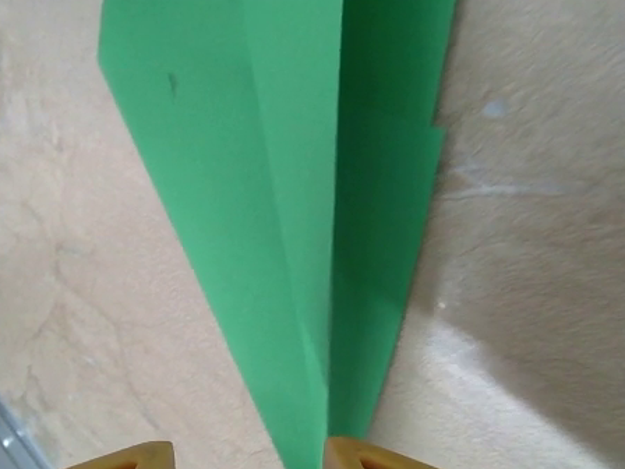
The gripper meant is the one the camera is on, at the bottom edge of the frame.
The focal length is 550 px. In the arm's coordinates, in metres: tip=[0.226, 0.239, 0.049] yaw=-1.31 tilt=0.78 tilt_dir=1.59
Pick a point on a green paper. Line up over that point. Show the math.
Green paper: pixel (272, 60)
Where the gripper would land: (379, 379)
Error right in the picture ≈ -0.032 m
Error up in the picture ≈ 0.067 m
Picture right, in the arm's axes = (cos(yaw), sin(yaw)) = (cos(-1.31), sin(-1.31)) = (0.258, -0.966)
Picture up, in the arm's axes = (-sin(yaw), cos(yaw)) = (0.966, 0.258)
Move = error right × picture right + error up × picture up = -0.032 × (0.258, -0.966) + 0.067 × (0.966, 0.258) = (0.056, 0.048) m
New position = tip + move = (0.226, 0.239) + (0.056, 0.048) = (0.282, 0.287) m
Length of the move = √(0.056² + 0.048²) = 0.074 m
Lined up before the move (within 0.02 m)? 0.074 ≥ 0.02, so no
